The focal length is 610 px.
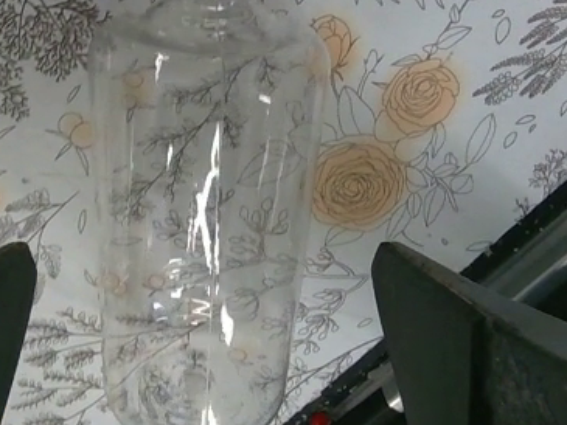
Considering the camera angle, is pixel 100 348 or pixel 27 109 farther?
pixel 100 348

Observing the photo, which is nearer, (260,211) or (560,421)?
(560,421)

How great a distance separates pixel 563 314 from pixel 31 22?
240 millimetres

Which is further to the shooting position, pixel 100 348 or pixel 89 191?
pixel 100 348

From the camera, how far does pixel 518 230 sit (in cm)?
26.0

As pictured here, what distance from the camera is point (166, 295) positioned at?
0.834 ft

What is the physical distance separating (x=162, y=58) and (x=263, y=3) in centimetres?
3.9

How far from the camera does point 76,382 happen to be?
27.3cm

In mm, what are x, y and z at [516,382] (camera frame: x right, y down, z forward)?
(31, 23, 88)

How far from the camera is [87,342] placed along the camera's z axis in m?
0.26

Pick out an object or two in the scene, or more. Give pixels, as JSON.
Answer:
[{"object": "clear plastic bottle", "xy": [201, 193]}]

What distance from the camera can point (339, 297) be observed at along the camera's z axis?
10.44 inches

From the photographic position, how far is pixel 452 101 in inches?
8.89

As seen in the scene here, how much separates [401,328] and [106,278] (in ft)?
0.48

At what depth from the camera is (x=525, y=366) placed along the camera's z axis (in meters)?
0.09

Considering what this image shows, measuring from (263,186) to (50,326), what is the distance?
11.3 centimetres

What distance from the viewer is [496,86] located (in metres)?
0.23

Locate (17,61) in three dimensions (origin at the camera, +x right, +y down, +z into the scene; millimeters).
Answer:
(-91, -52, 198)
